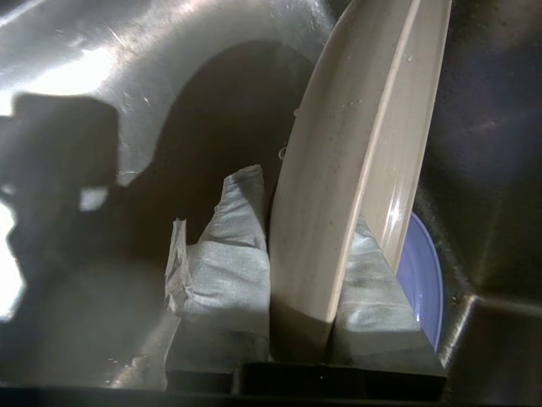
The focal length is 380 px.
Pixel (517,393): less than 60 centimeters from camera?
Yes.
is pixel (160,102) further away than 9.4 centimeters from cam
Yes.
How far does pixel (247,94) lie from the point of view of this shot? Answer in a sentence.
The estimated depth of pixel (247,94) from the camera is 24.8 centimeters.
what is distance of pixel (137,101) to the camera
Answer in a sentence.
Relative to the camera, pixel (137,101) sits at a depth of 20.4 centimeters.
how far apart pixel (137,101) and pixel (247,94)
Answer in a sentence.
The segment joining pixel (137,101) and pixel (247,94) has a length of 7.5 centimeters.
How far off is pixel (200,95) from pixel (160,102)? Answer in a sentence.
distance from pixel (160,102) to pixel (200,95) is roughly 2.6 centimeters
